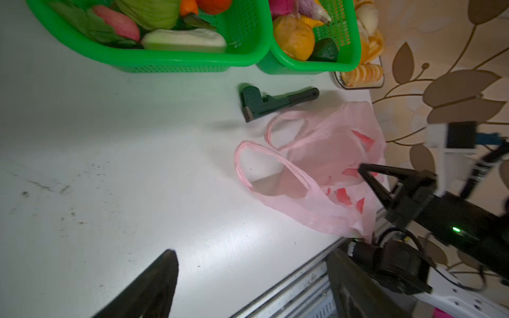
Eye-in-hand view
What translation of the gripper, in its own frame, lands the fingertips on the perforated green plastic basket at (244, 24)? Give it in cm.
left: 1.1 centimetres, then up: 14.3 centimetres, then forward: 30.2 centimetres
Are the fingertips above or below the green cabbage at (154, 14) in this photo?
below
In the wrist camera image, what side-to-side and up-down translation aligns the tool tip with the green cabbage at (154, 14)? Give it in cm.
left: 12.7 centimetres, then up: 14.1 centimetres
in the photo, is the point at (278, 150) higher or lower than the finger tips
higher
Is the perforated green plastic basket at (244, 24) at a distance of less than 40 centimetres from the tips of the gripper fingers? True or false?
true
